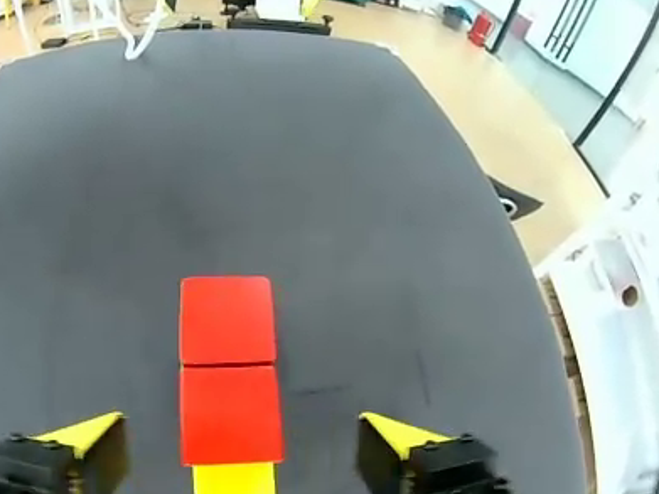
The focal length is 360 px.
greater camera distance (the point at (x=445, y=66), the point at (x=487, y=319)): The point at (x=445, y=66)
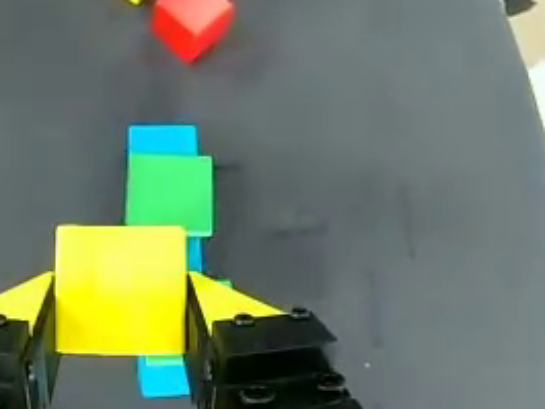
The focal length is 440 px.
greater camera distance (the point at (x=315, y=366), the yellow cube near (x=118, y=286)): The yellow cube near (x=118, y=286)
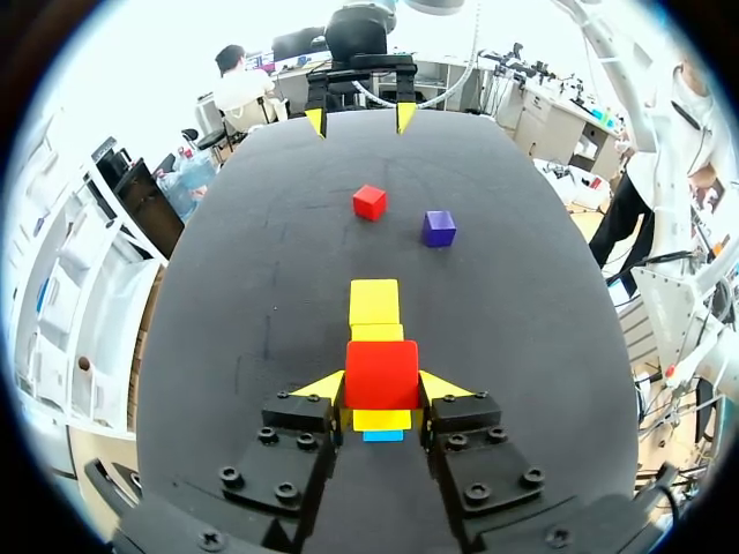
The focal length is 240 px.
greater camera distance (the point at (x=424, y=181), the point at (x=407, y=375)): The point at (x=424, y=181)
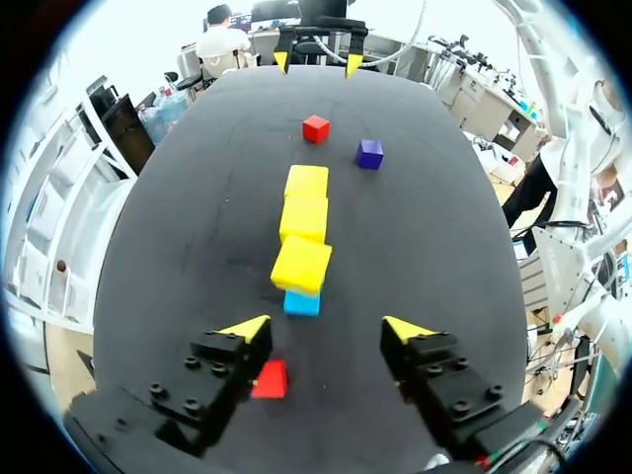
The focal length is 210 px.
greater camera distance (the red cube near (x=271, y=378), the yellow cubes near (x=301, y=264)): The red cube
